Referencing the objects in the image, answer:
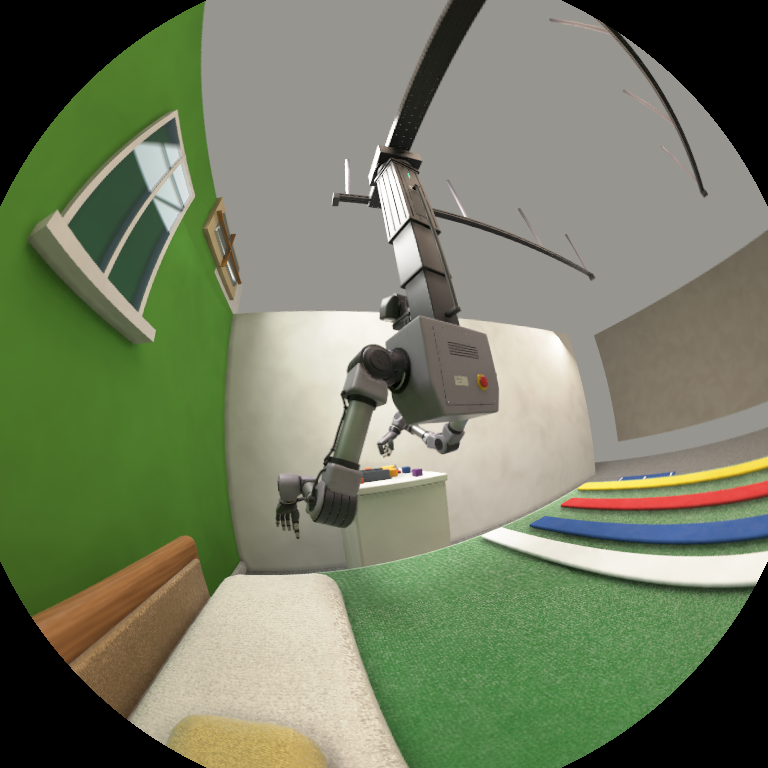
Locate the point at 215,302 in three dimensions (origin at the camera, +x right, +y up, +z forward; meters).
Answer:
(-1.282, 0.620, 1.577)

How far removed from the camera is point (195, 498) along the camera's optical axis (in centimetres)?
108.6

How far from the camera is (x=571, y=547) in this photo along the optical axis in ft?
1.50

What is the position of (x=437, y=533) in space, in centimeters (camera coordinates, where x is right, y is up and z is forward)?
(23.9, -66.7, 98.6)

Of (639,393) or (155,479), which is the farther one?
(639,393)

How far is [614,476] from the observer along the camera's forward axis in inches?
91.88

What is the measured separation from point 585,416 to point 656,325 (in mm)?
3884

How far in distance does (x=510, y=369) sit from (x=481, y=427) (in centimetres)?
85.6

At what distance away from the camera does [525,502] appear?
2.35m

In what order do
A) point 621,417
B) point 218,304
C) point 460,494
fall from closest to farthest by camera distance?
1. point 218,304
2. point 460,494
3. point 621,417

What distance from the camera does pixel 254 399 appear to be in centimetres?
193.0

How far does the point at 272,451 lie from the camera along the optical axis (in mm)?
1863

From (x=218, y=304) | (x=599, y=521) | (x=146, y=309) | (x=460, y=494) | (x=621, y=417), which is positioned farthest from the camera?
(x=621, y=417)

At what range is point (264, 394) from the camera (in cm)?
196.5

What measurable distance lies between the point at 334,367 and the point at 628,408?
7.05 metres

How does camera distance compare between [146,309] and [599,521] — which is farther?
[146,309]

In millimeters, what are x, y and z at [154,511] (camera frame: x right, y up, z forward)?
(-969, -539, 666)

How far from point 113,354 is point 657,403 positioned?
26.339ft

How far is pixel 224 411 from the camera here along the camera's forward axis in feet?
5.99

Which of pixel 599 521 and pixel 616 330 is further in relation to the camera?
pixel 616 330

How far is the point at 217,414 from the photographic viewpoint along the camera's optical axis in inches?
65.19

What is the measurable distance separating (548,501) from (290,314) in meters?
3.57

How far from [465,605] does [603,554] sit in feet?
1.19
